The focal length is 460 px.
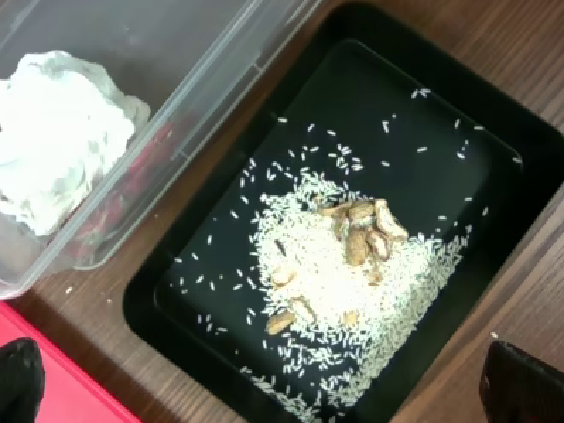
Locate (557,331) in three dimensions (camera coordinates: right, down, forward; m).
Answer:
(0.194, 0.085, 0.334)

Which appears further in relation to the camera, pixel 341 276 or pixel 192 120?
pixel 341 276

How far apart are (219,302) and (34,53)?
23.7 cm

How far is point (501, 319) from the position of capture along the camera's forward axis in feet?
1.099

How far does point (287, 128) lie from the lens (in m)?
0.336

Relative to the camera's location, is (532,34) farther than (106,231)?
Yes

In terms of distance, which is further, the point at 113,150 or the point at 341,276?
the point at 341,276

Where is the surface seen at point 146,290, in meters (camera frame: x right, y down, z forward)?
(-0.096, 0.056, 0.323)

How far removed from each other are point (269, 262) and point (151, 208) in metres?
0.095

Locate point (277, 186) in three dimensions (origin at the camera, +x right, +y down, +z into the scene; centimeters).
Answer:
(-0.3, -1.9, 33.6)

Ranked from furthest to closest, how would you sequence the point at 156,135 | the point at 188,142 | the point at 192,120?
the point at 188,142 → the point at 192,120 → the point at 156,135

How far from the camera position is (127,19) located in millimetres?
339

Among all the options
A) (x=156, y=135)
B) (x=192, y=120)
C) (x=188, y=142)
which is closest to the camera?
(x=156, y=135)

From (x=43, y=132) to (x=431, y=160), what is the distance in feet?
0.892

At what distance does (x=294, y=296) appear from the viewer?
333 mm

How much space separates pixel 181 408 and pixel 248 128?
0.684 ft

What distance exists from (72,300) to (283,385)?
0.168 metres

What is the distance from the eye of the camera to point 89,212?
0.784ft

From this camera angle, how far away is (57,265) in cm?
26.9

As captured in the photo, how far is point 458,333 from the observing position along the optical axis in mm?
335

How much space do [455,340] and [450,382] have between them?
0.030 meters

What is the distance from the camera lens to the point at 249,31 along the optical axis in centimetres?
26.5

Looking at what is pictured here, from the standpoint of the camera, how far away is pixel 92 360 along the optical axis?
33.8 cm
